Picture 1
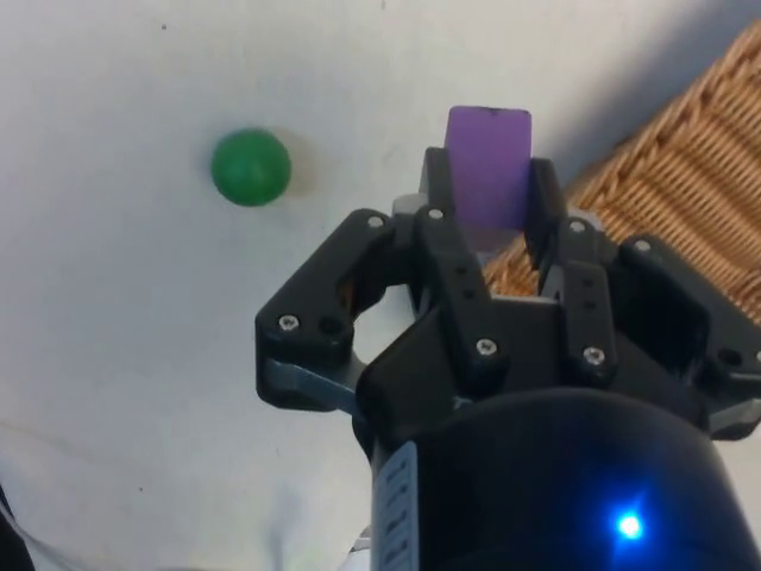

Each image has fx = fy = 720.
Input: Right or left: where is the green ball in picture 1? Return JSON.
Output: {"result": "left"}
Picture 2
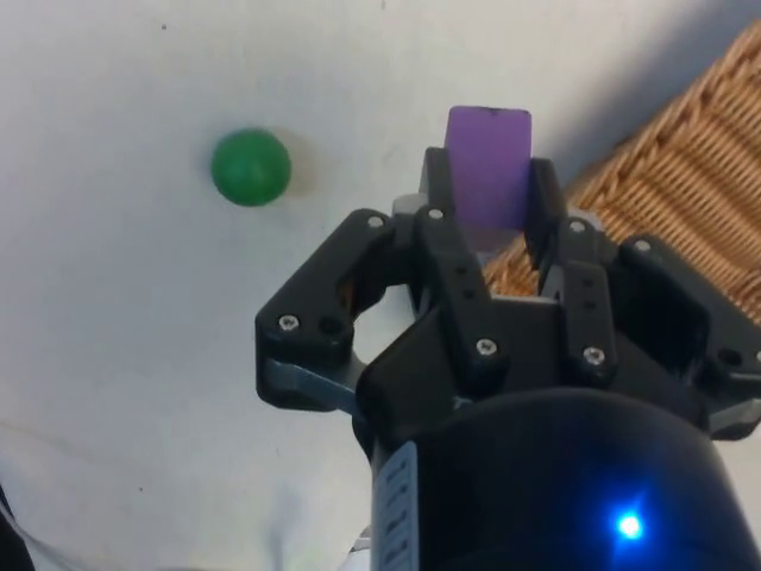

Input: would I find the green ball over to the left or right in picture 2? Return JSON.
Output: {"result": "left"}
